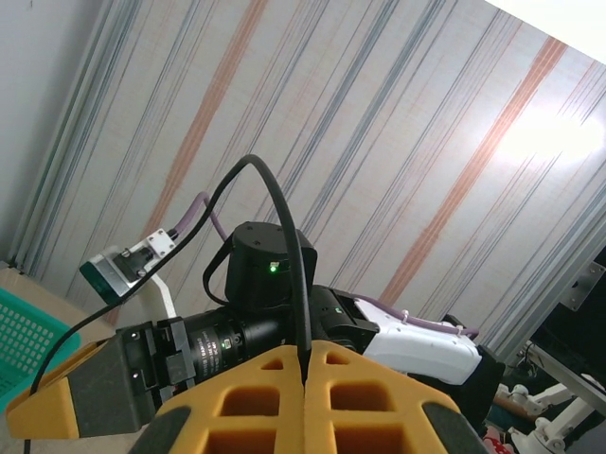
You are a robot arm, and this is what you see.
Please tell me the depth of pixel (x=432, y=174) as seen from the camera. [centimeters]
73.4 centimetres

quick check: pixel (x=113, y=61) or pixel (x=563, y=40) closer to cam?
Pixel (x=563, y=40)

Which is farther away in this picture, pixel (x=114, y=267) or pixel (x=100, y=33)?
Pixel (x=100, y=33)

How far off is pixel (x=446, y=81) from whoever took this picture? [centimeters]
70.0 centimetres

How far from pixel (x=113, y=61) is pixel (x=432, y=174)? [centimeters]
69.8 centimetres

What distance separates pixel (x=114, y=267) from pixel (x=446, y=81)? [centimeters]
67.4 centimetres

